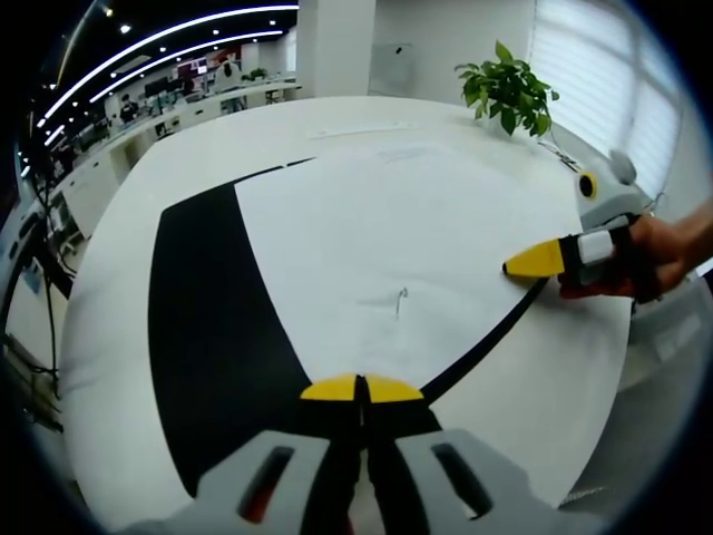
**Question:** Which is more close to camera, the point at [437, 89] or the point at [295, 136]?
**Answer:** Closer: the point at [295, 136]

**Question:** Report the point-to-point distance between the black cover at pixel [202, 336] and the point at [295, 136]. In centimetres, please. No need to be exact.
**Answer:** That's roughly 40 cm.

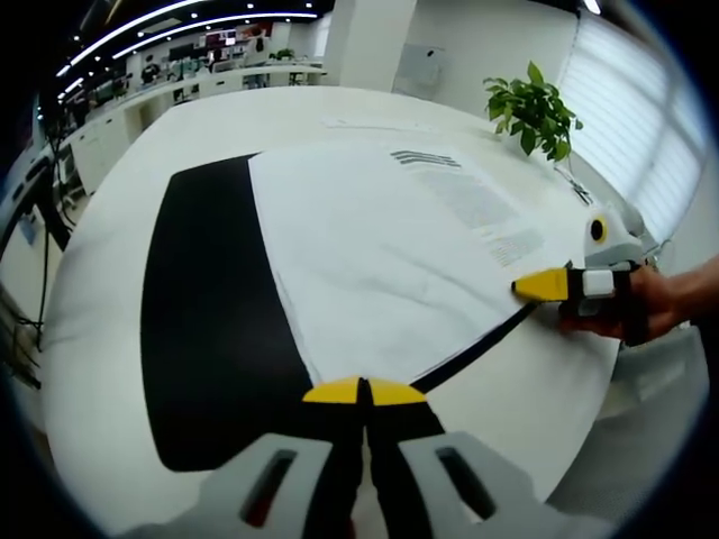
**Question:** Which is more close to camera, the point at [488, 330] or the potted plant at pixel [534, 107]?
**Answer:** Closer: the point at [488, 330]

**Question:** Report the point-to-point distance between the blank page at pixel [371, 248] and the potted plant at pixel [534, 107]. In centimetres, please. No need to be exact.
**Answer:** That's roughly 85 cm.

